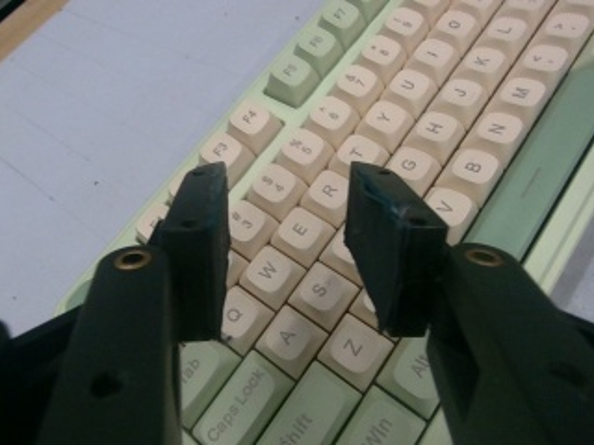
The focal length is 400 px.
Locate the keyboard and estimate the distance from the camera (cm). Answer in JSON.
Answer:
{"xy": [433, 112], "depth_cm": 16.3}

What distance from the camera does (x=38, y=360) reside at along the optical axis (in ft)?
0.210

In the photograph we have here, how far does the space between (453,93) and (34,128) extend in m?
0.249

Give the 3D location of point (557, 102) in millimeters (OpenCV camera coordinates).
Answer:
(95, -44, 154)

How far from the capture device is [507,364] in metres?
0.056

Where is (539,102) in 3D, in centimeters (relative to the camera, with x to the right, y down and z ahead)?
(8.8, -4.4, 15.3)

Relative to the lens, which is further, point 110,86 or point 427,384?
point 110,86

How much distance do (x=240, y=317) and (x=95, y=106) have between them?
190mm

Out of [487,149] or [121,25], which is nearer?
[487,149]

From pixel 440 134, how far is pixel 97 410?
143 millimetres

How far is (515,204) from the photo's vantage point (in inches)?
5.44

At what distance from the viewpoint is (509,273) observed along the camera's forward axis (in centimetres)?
7.5

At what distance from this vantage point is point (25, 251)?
0.671 feet

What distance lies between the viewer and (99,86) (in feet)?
0.840

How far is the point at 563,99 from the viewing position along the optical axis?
0.503ft

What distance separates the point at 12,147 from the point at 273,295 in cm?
21.9

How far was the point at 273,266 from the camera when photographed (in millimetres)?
140

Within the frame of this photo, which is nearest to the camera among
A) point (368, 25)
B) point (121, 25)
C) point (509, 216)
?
point (509, 216)
